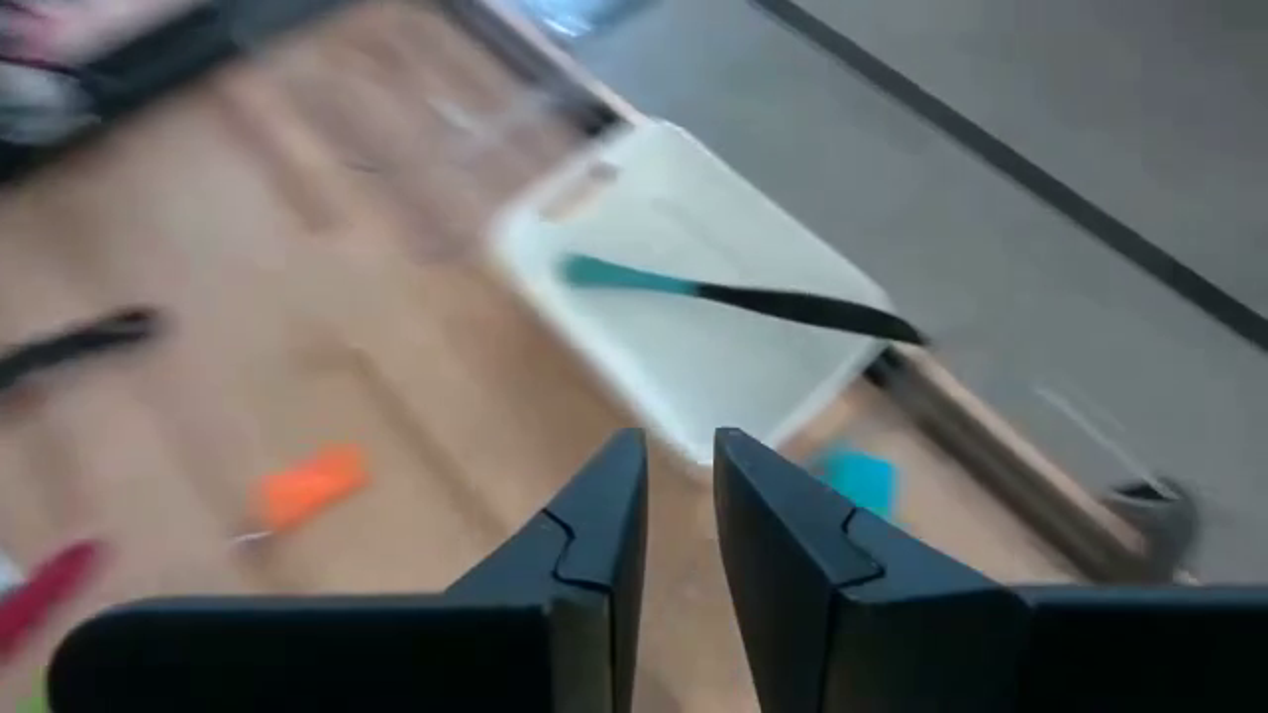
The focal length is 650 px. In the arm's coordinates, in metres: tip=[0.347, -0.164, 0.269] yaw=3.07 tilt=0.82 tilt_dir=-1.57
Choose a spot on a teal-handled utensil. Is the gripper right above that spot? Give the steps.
Teal-handled utensil: pixel (817, 309)
Going straight down, the gripper lands at: (686, 608)
Gap right in the image ≈ 0.076 m
Gap up in the image ≈ 0.146 m
Image right, in the arm's axes = (cos(yaw), sin(yaw)) = (cos(3.07), sin(3.07)) = (-0.997, 0.072)
Image up, in the arm's axes = (-sin(yaw), cos(yaw)) = (-0.072, -0.997)
Move = gap right · image right + gap up · image up = 0.076 · (-0.997, 0.072) + 0.146 · (-0.072, -0.997) = (-0.086, -0.140) m
Target = tip + move = (0.347, -0.164) + (-0.086, -0.140) = (0.261, -0.304) m
Length of the move = √((-0.086)² + (-0.140)²) = 0.164 m
Lined up (within 0.02 m)? 0.164 ≥ 0.02, so no
